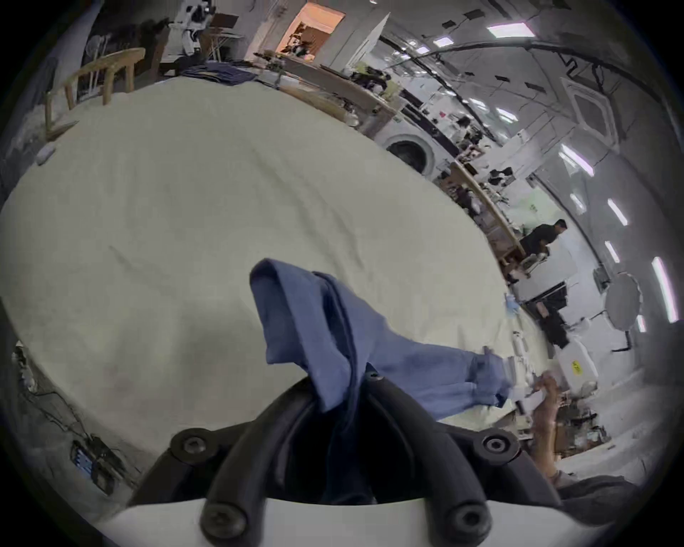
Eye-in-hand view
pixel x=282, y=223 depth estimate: 0.285m
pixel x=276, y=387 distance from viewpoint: 0.178m
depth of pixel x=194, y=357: 0.147m
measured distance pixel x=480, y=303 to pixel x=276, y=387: 0.660m
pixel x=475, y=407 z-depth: 0.325m
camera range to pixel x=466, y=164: 3.756m
